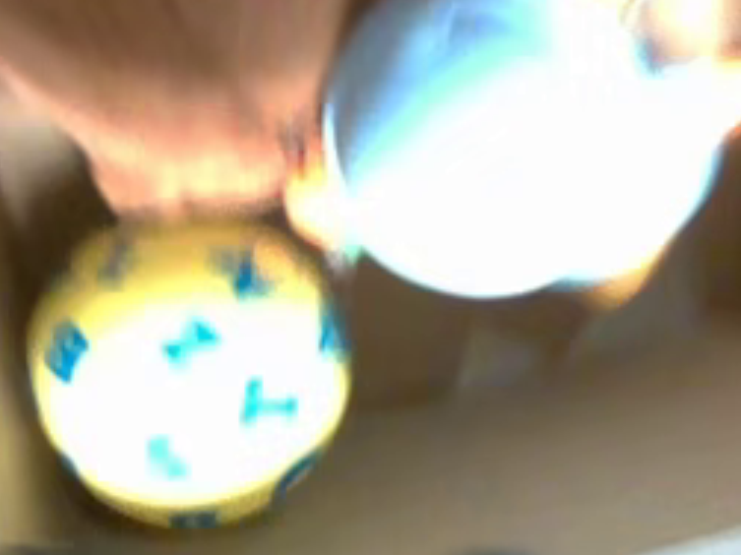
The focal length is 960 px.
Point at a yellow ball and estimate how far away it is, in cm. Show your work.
Position in the image: (190, 358)
Edge pixels: (33, 374), (346, 374)
Span in pixels = 346 − 33 = 313 px
Physical span ≈ 6.2 cm
Distance = focal length × physical span / span in pixels = 960 × 6.2 / 313 = 19.0 cm
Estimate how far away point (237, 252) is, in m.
0.185
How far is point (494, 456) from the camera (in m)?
0.210
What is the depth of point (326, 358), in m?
0.190
